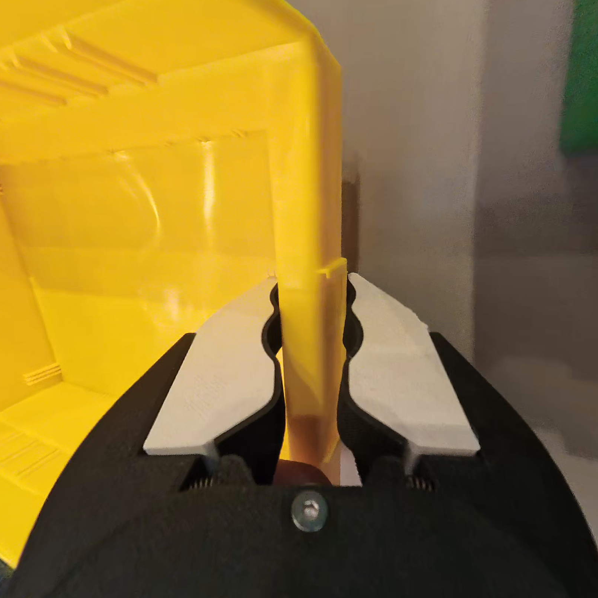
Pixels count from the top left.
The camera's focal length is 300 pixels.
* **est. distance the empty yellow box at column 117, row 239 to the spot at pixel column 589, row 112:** 0.226 metres.
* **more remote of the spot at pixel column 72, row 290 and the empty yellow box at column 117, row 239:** The spot at pixel column 72, row 290.
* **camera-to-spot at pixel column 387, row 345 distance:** 0.087 metres.
